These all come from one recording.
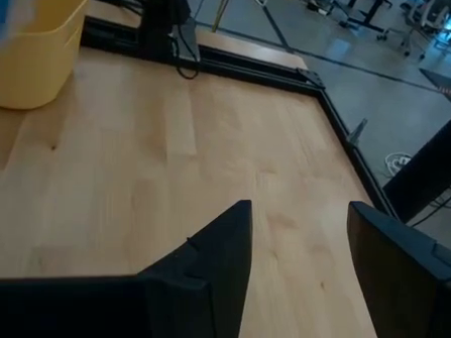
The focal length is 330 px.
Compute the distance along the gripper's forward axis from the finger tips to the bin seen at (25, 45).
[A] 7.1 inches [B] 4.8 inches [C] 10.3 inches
[C] 10.3 inches
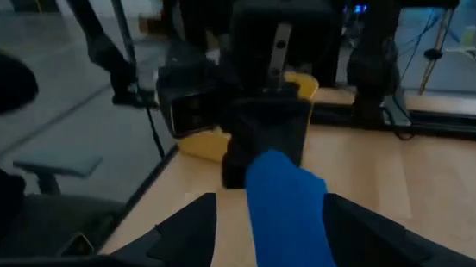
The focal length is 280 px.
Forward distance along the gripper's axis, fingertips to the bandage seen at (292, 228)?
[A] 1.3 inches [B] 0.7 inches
[A] 1.3 inches
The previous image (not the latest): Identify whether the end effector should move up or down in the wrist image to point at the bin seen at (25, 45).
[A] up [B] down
[A] up
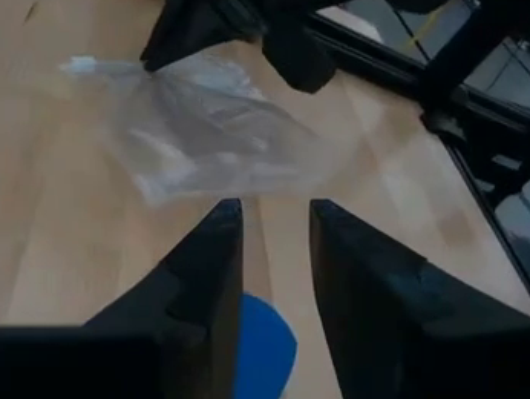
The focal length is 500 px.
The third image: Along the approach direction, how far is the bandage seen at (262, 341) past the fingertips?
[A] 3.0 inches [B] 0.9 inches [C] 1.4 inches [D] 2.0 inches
[A] 3.0 inches
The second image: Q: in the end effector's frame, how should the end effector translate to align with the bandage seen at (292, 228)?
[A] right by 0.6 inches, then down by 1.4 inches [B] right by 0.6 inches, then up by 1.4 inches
[A] right by 0.6 inches, then down by 1.4 inches
